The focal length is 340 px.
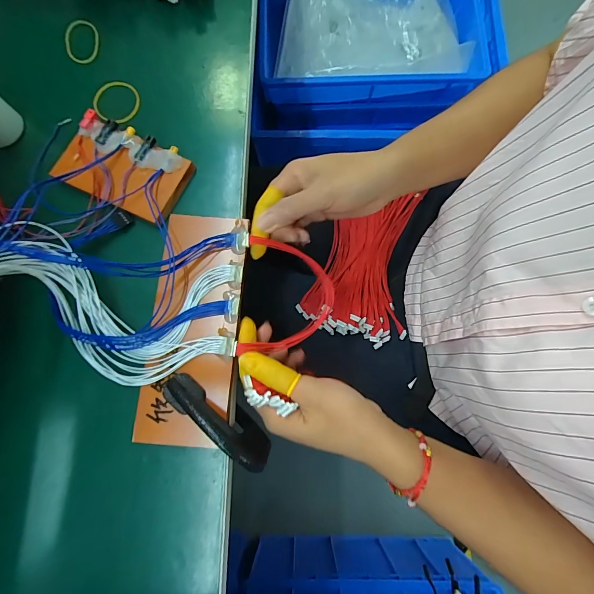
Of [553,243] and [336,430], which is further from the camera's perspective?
[336,430]

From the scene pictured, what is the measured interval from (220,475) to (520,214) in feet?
0.987

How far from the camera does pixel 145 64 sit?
0.375 m

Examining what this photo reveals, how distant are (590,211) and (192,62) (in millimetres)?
390

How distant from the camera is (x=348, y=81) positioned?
643mm

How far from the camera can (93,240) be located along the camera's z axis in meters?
0.315

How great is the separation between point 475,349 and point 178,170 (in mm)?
305

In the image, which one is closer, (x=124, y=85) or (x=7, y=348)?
(x=124, y=85)

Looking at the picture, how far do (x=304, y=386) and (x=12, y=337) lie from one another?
38.9 centimetres

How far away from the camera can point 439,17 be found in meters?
0.712

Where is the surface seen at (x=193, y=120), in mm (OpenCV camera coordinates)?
(-107, -182, 354)

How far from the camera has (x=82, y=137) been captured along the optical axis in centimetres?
33.5

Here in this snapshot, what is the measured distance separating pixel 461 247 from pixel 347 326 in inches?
5.77

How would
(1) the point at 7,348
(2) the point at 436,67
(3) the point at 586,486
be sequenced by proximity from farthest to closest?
(2) the point at 436,67
(1) the point at 7,348
(3) the point at 586,486

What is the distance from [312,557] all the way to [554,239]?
856mm

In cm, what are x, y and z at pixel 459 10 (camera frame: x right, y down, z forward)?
(34.5, -60.7, 72.9)

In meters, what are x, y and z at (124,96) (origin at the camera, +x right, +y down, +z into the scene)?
(-0.181, -0.210, 0.359)

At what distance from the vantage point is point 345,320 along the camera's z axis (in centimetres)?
40.1

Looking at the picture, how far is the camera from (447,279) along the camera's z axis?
341mm

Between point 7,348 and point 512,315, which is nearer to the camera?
point 512,315

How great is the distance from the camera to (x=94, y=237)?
31.5 cm

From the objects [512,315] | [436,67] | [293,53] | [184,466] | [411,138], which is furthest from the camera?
[293,53]

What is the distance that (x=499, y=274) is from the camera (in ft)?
0.824
